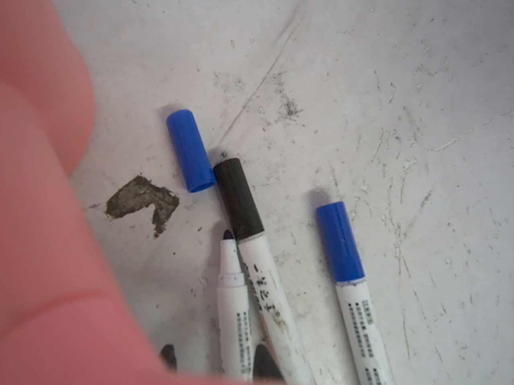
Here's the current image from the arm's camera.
If I drag the uncapped pen at (233,303) straight away from the blue-capped pen at (357,328), which way does it move in the image, right or left? left
Which way should a virtual pan shift the view, right or left, so that the blue-capped pen at (357,328) drifts toward the edge? left
